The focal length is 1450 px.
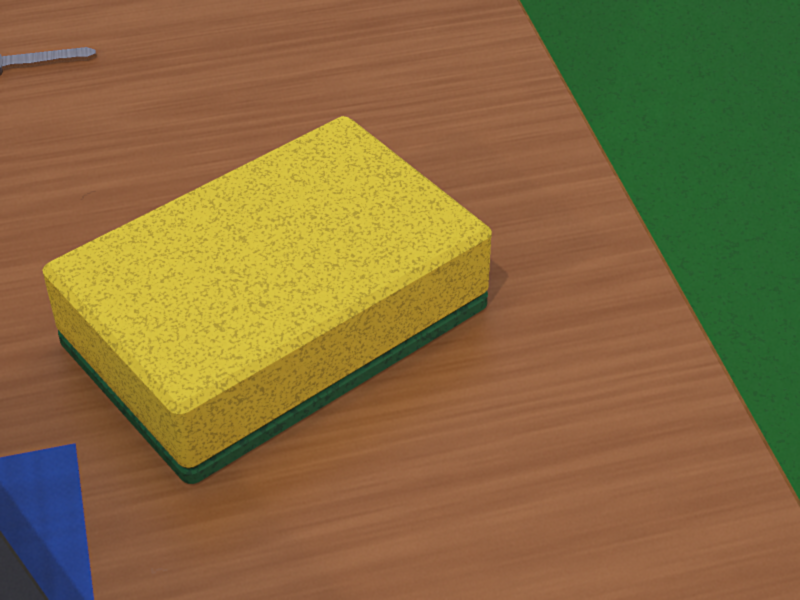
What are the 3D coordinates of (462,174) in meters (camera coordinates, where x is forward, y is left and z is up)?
(0.465, -0.020, 0.040)

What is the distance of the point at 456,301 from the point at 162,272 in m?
0.082

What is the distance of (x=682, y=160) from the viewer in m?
1.567

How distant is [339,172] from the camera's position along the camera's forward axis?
418 millimetres

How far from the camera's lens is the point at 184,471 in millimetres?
374

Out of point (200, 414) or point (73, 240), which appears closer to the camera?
point (200, 414)

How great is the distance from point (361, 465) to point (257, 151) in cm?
13.4

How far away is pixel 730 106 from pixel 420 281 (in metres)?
1.312

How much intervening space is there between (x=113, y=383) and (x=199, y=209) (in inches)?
2.18

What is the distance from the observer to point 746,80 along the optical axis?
1.667 metres

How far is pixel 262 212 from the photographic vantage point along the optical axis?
406mm

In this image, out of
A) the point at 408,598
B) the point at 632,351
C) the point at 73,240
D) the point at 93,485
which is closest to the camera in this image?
the point at 408,598

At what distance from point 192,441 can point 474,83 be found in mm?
189

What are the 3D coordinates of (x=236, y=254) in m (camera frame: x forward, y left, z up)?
(0.394, 0.044, 0.012)

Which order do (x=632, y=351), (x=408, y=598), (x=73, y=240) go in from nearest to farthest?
(x=408, y=598) < (x=632, y=351) < (x=73, y=240)

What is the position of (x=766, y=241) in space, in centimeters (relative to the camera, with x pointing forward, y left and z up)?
(147.7, -37.3, 6.0)

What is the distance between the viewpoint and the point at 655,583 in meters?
0.357

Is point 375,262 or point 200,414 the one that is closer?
point 200,414

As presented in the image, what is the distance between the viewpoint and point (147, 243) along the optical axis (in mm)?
397

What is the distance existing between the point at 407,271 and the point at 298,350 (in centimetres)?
3.8

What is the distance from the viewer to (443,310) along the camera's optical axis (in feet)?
1.336

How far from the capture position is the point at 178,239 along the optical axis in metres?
0.398
